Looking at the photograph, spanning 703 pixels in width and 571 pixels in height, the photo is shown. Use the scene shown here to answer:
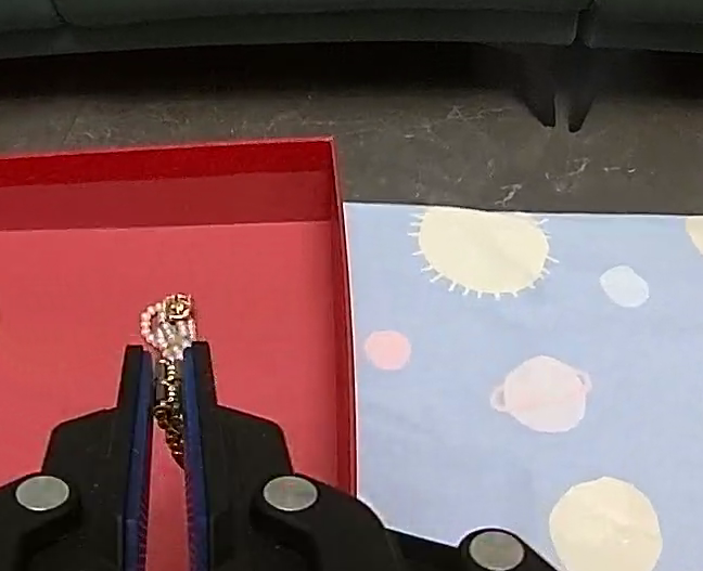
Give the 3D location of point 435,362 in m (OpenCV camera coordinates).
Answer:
(0.034, 0.031, 0.266)

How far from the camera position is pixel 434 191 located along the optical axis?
882 mm

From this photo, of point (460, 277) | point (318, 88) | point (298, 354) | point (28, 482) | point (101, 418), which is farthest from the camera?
point (318, 88)

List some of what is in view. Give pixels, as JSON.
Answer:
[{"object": "gold watch", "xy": [169, 420]}, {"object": "pink pearl bracelet", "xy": [169, 321]}, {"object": "red tray", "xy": [339, 267]}]

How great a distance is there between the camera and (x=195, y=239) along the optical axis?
303 mm

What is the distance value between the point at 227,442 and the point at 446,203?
79.4 centimetres

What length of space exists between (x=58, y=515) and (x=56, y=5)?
2.735 feet

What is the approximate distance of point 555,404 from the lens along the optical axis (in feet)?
0.83

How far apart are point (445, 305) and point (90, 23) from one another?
0.69m

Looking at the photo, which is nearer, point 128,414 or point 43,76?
point 128,414

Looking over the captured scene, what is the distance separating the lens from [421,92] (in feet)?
3.34

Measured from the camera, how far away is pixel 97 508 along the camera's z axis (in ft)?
0.26

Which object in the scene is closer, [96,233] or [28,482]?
[28,482]

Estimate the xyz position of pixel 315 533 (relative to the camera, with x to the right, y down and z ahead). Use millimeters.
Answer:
(-3, 30, 76)

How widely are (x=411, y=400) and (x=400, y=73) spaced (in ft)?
2.90

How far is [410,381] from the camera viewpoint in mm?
261

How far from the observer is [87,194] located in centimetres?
28.8

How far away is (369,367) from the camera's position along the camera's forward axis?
265 mm
